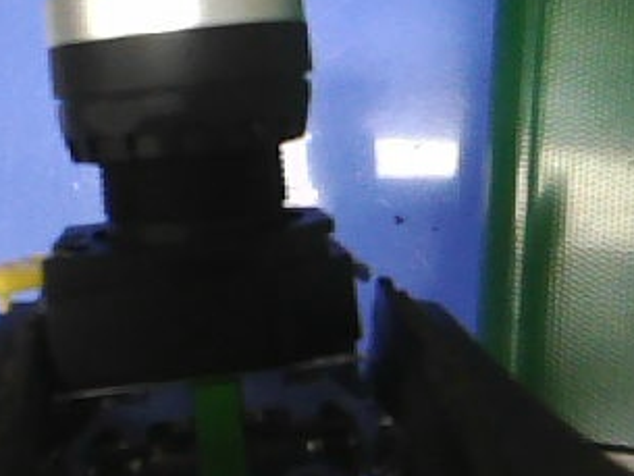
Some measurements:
1. Is the distance from the camera to the button near (183, 204) smaller than the distance from the camera to the spot at (468, 100)? True or false?
true
2. Estimate how far from the lens the spot at (564, 292) is. Report lengths in inches.
7.6 in
3. Report the depth value at the spot at (279, 23). Report lengths in inches.
4.3 in
4. Tell me how far it is between the button near (183, 204) and the spot at (75, 420). Report lengths in inches.
1.0 in
